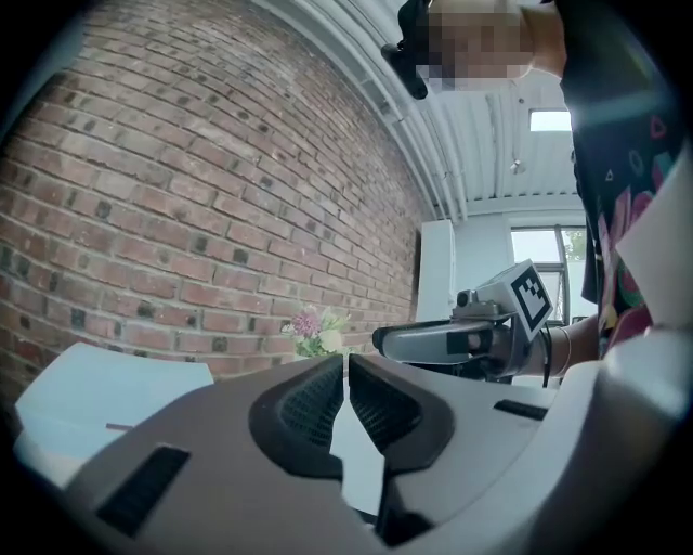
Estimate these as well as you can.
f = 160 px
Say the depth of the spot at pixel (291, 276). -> 52.5 cm
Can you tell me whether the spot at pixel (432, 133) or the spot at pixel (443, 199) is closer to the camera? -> The spot at pixel (432, 133)
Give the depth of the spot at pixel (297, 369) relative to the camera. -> 8.2 cm
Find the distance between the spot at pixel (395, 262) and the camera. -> 115.1 cm
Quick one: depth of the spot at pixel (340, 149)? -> 69.6 cm
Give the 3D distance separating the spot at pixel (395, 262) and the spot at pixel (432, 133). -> 140.0 cm
